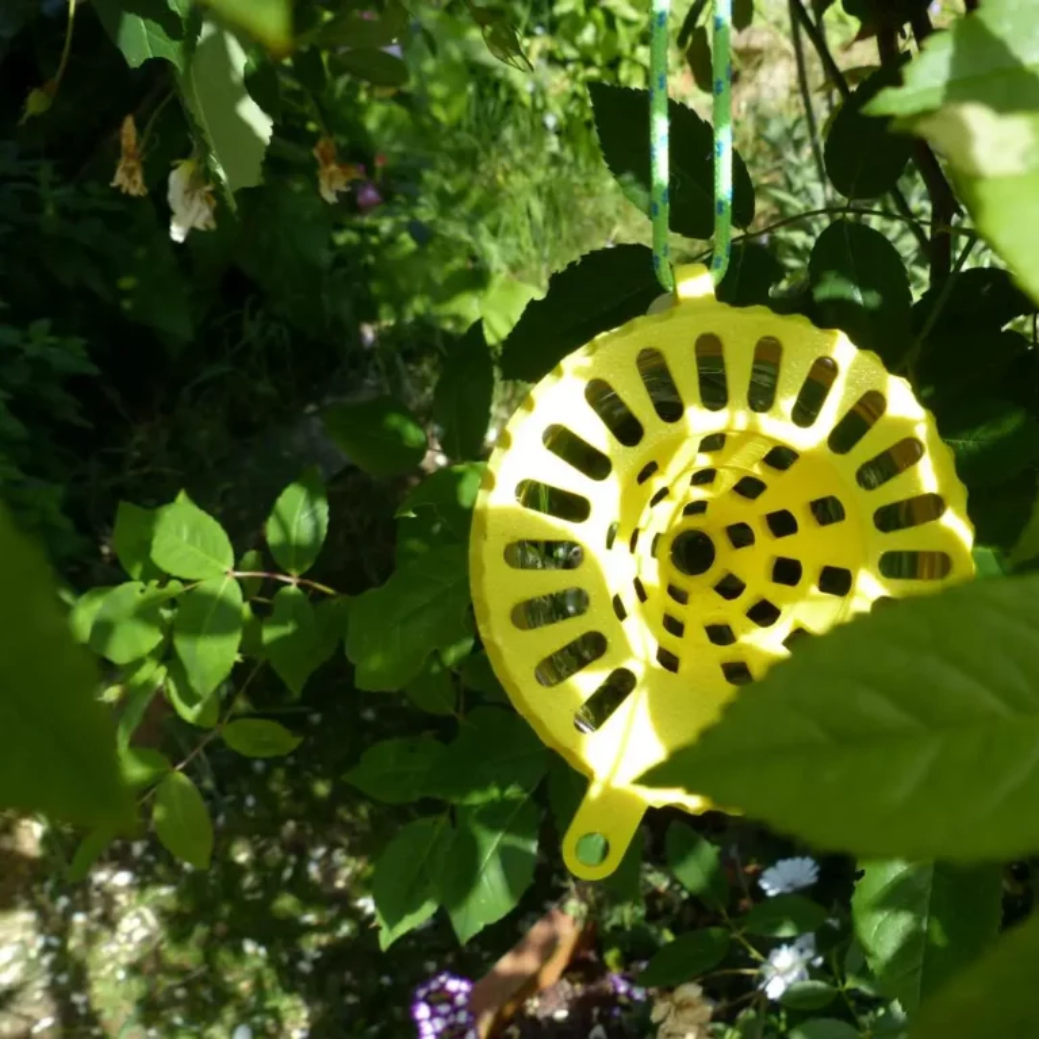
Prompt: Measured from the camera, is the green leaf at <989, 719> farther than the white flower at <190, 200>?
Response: no

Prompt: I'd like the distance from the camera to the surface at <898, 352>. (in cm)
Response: approx. 34.5 cm

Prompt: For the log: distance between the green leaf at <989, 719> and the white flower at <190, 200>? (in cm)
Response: approx. 30.8 cm

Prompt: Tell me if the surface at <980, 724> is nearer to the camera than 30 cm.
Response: yes

